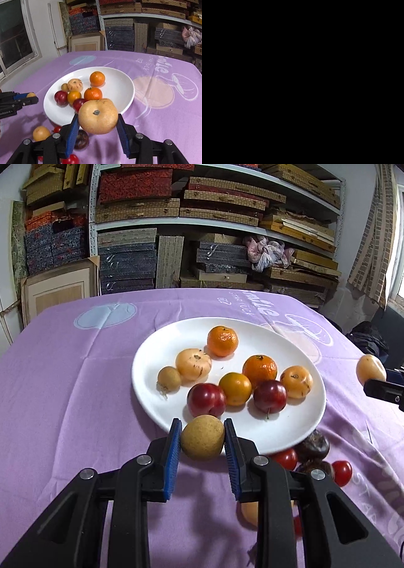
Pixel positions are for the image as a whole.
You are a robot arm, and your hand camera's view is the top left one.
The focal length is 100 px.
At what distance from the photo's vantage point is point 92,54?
65.7 centimetres

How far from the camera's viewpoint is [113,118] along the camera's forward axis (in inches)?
4.15

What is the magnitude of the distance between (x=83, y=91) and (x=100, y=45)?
3.747 ft

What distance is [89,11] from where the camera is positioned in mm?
1426

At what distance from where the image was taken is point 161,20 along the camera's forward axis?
0.92 metres

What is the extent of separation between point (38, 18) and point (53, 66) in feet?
3.70

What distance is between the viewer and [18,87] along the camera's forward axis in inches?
17.67

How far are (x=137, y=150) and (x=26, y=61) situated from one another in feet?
5.25

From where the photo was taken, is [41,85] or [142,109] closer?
[142,109]

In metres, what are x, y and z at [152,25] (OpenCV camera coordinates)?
(0.658, -0.730, 1.030)

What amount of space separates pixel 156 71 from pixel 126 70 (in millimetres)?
128

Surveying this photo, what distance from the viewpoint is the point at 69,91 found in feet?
1.04

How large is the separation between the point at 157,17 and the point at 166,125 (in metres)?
1.18

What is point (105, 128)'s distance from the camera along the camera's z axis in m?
0.10

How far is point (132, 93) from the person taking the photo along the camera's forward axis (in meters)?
0.24

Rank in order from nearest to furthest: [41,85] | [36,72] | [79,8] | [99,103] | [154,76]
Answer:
[99,103] < [154,76] < [41,85] < [36,72] < [79,8]

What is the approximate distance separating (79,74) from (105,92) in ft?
0.44

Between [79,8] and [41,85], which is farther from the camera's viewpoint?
[79,8]

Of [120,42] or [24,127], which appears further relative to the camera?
[120,42]

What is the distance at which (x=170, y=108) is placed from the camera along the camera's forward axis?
0.711 feet

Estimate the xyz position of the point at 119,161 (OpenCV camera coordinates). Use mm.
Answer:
(33, 131, 130)

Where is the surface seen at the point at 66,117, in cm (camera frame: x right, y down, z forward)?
(-8.6, 8.7, 23.3)

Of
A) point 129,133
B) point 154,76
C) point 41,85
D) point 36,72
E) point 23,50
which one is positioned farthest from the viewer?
point 23,50
